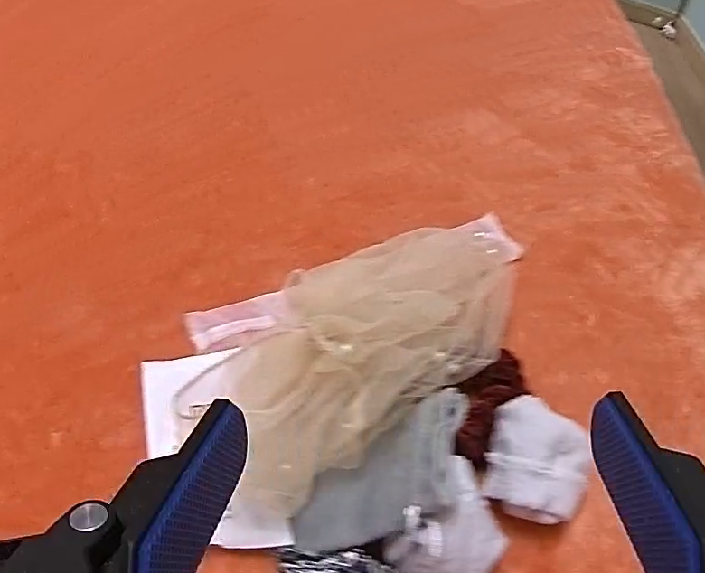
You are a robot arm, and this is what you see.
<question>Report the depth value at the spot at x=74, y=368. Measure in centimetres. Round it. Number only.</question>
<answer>29</answer>
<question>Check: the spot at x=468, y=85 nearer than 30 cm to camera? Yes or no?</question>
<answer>No.</answer>
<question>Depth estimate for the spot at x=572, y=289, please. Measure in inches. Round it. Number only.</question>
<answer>14</answer>
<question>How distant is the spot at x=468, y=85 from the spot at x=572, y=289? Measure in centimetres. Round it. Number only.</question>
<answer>23</answer>
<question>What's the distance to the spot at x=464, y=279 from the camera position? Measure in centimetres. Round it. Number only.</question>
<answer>27</answer>
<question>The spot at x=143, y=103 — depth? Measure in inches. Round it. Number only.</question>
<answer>17</answer>
